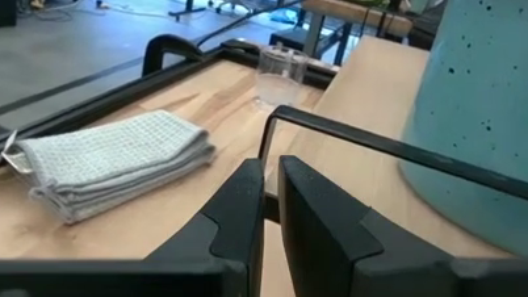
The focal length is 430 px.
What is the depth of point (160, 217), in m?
0.370
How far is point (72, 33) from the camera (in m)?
3.553
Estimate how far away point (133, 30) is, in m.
3.981
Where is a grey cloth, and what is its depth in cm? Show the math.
Position in the image: (100, 164)
Opposite edges: (31, 185), (211, 145)
Span in pixels = √((211 − 31)² + (185 − 145)²) = 184 px
Real span ≈ 17.7 cm
Distance from the camera = focal length × real span ÷ span in pixels = 430 × 17.7 ÷ 184 = 41.4 cm
